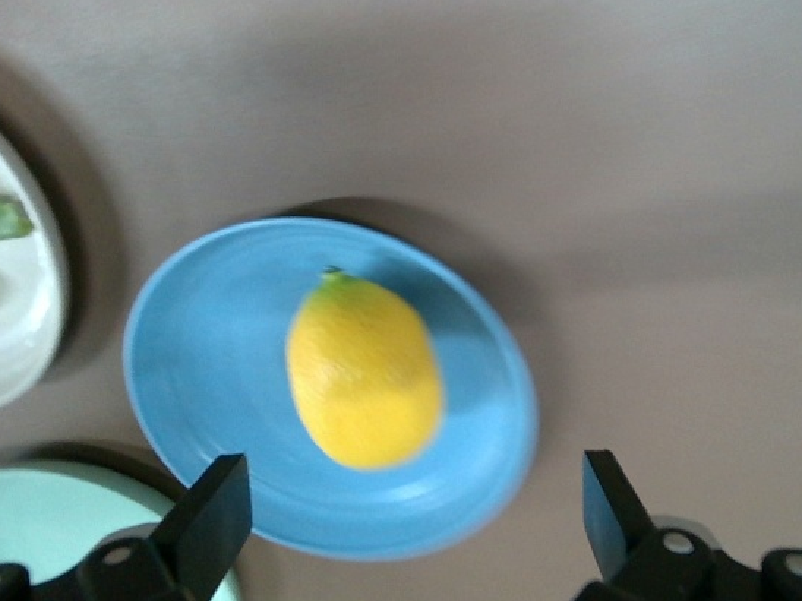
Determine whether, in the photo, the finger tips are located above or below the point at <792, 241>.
below
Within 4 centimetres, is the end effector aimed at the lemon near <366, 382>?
yes
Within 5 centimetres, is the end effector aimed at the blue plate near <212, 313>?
no
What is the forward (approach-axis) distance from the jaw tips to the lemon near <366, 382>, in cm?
approximately 6.0 centimetres
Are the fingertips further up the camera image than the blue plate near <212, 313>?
no
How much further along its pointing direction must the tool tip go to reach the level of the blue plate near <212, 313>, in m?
approximately 0.128 metres
